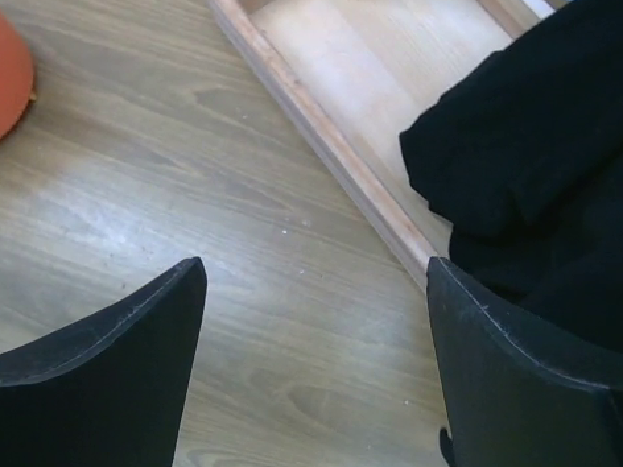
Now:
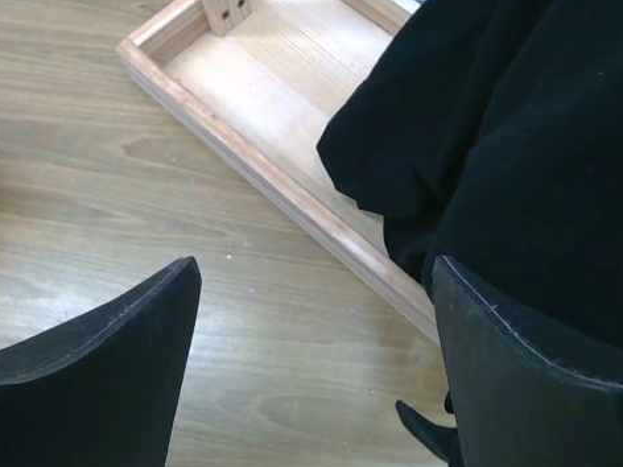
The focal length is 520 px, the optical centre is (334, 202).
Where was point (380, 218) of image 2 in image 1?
[450, 225]
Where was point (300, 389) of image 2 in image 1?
[333, 384]
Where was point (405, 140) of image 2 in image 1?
[503, 154]
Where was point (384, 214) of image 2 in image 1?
[456, 223]
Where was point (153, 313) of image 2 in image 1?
on the gripper
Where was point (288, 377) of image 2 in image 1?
[323, 369]
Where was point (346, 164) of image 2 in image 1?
[429, 163]
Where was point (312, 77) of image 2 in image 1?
[405, 55]
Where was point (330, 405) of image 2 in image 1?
[360, 407]
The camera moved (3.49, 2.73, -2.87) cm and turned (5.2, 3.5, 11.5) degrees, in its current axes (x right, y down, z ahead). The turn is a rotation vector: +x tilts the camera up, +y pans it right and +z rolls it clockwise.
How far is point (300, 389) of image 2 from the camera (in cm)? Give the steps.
Match in image 1: (333, 384)
Lens distortion: small
Corrected for the turn = (333, 384) rotated by (-5.2, -3.5, -11.5) degrees = (343, 438)
Shift in y = 438 - 389 = 49 px
Pixels from centre = 438 - 202 = 236 px
Depth = (focal length * move down - pixels from centre * move ahead) / shift = (520 * 2.73 - 236 * (-2.87)) / 49 = (1419.6 - (-677.32)) / 49 = 2096.92 / 49 = 42.8 cm
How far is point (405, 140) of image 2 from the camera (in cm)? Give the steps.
Match in image 1: (503, 154)
Lens distortion: small
Corrected for the turn = (503, 154) rotated by (-5.2, -3.5, -11.5) degrees = (460, 173)
Shift in x = 460 - 405 = 55 px
Pixels from centre = 460 - 334 = 126 px
Depth = (focal length * move right - pixels from centre * move ahead) / shift = (520 * 3.49 - 126 * (-2.87)) / 55 = (1814.8 - (-361.62)) / 55 = 2176.42 / 55 = 39.6 cm
